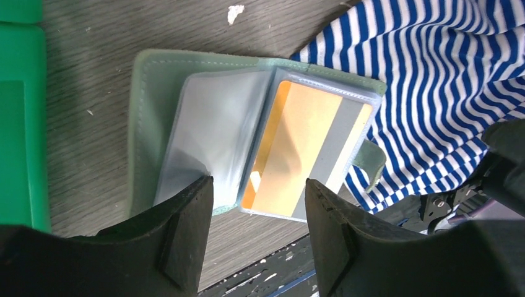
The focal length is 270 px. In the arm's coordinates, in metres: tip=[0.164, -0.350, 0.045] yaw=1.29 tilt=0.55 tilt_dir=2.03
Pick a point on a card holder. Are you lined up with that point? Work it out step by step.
Card holder: pixel (203, 94)
Where the gripper would land: (248, 169)
Error right in the picture: about -0.021 m
Error up in the picture: about 0.048 m
Picture right, in the arm's axes = (cos(yaw), sin(yaw)) = (cos(1.29), sin(1.29)) = (0.277, 0.961)
Picture up, in the arm's axes = (-sin(yaw), cos(yaw)) = (-0.961, 0.277)
Move = error right * picture right + error up * picture up = -0.021 * (0.277, 0.961) + 0.048 * (-0.961, 0.277) = (-0.052, -0.007) m
New position = tip + move = (0.164, -0.350) + (-0.052, -0.007) = (0.112, -0.357) m
Length of the move = sqrt((-0.052)^2 + (-0.007)^2) = 0.052 m
Lined up (within 0.02 m)? 0.052 >= 0.02, so no
